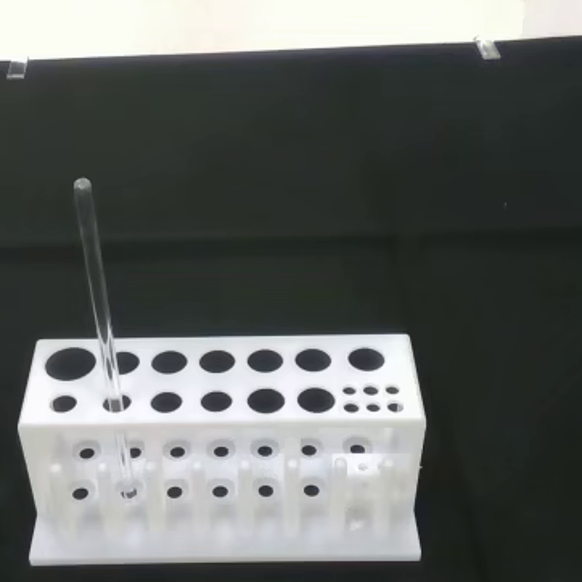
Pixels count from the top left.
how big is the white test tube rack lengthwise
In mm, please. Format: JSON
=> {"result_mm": 226}
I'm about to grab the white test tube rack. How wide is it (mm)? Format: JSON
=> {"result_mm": 131}
